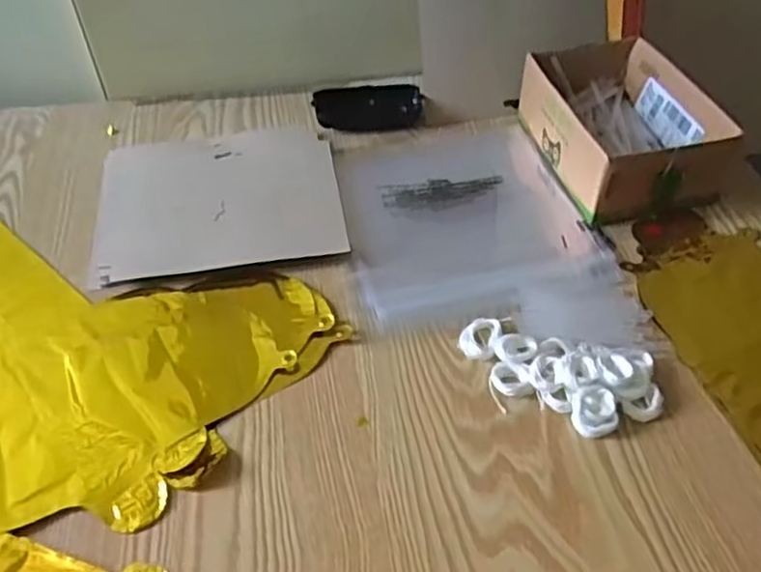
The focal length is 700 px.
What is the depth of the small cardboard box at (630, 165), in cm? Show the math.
Edges: (525, 129), (742, 129)
Real size ≈ 20.7 cm
Apparent size = 742 - 525 = 217 px
Depth = focal length · real size / apparent size = 700 · 20.7 / 217 = 66.8 cm
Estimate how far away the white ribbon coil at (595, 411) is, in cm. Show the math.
Edges: (595, 384), (595, 438)
Real size ≈ 3.5 cm
Apparent size = 438 - 384 = 54 px
Depth = focal length · real size / apparent size = 700 · 3.5 / 54 = 45.4 cm
